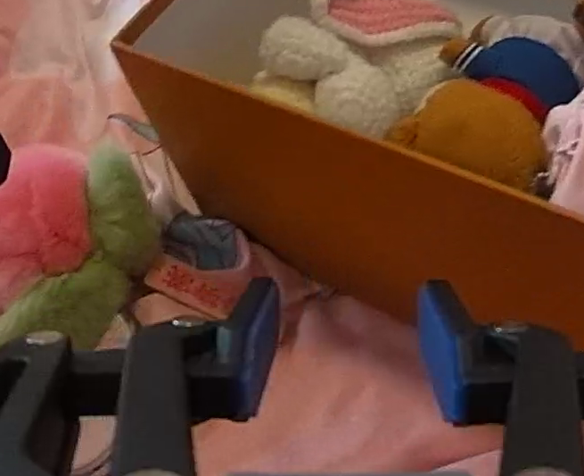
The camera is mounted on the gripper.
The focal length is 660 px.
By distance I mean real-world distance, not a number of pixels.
1. Let me check the distance from the spot at pixel column 75, row 121 to the spot at pixel column 21, row 26.
81 millimeters
2. Let me check the distance from the spot at pixel column 184, row 278 to the spot at pixel column 564, row 197.
153 millimeters
3. Let me check the distance from the spot at pixel column 357, row 428 to the spot at pixel column 316, row 17.
160 millimeters
4. Which is at a greater distance from the camera, the spot at pixel column 75, row 121 or the spot at pixel column 316, row 17?
The spot at pixel column 75, row 121
5. What's the depth to the spot at pixel column 184, row 278?
273 millimeters
6. Camera-to-spot at pixel column 21, row 26 range?
368 millimeters
